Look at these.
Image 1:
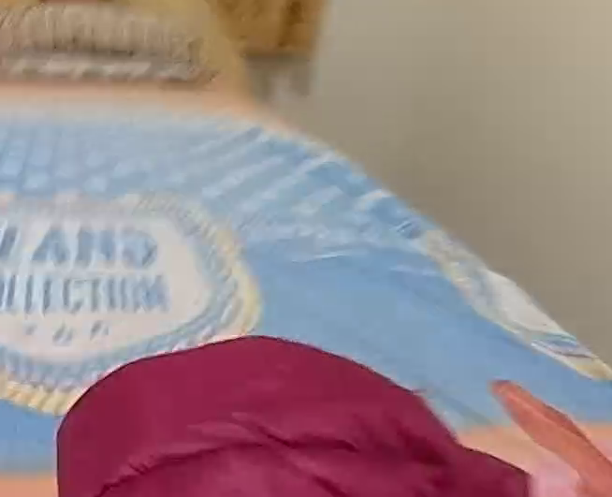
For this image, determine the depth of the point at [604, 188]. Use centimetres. 141.8 centimeters
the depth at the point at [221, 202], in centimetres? 69.4 centimeters
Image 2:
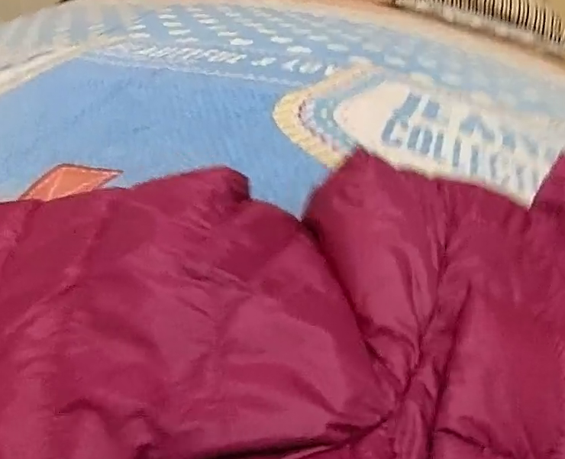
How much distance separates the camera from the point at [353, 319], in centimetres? 13.9 centimeters
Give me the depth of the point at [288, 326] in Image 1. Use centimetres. 46.8 centimeters
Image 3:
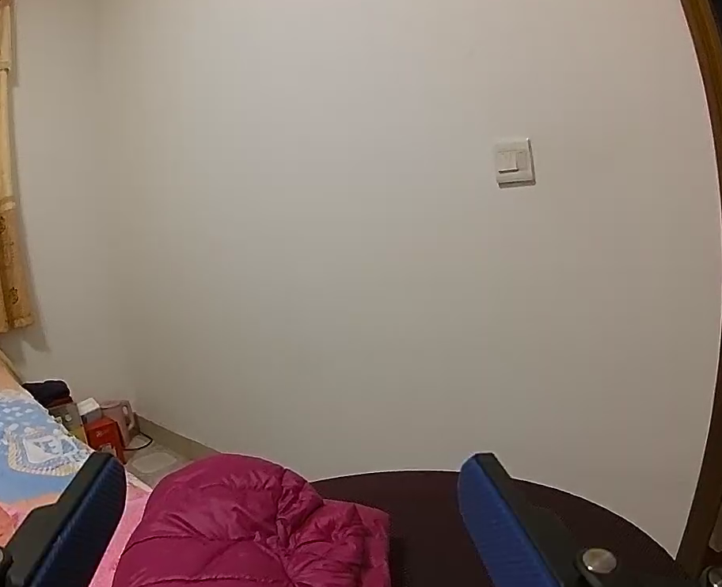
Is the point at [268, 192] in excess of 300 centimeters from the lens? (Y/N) N
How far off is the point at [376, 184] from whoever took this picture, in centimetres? 124.0 centimeters
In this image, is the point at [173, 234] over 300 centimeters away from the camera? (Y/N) N
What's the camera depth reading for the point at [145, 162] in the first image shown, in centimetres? 77.0 centimeters
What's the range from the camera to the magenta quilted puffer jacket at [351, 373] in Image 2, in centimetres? 12.0 centimeters
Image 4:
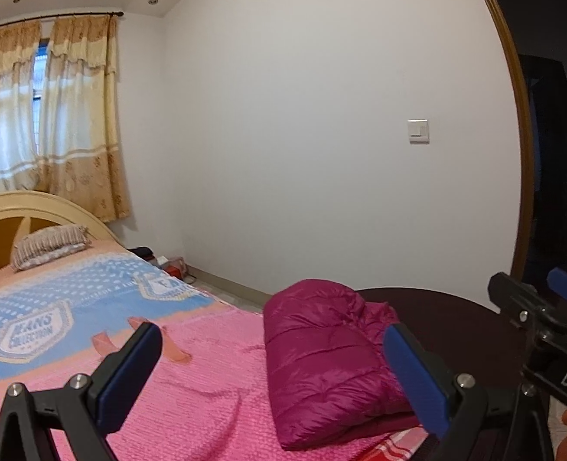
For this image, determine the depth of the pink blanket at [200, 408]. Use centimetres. 34.3 centimeters
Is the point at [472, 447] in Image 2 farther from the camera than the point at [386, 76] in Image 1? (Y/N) N
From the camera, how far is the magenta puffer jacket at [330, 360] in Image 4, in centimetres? 35.3 centimeters
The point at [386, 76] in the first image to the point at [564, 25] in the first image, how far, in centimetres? 72.7 centimeters
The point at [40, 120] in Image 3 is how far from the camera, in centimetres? 195.6 centimeters
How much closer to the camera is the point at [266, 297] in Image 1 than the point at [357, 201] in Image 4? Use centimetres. 73.1 centimeters
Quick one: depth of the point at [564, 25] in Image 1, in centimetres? 152.2 centimeters
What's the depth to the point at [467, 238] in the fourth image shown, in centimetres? 93.2 centimeters
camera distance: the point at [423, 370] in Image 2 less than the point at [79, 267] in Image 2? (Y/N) Y
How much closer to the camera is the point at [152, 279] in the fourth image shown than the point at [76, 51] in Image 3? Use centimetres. 115.5 centimeters
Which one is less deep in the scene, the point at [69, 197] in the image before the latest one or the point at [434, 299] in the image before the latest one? the point at [434, 299] in the image before the latest one
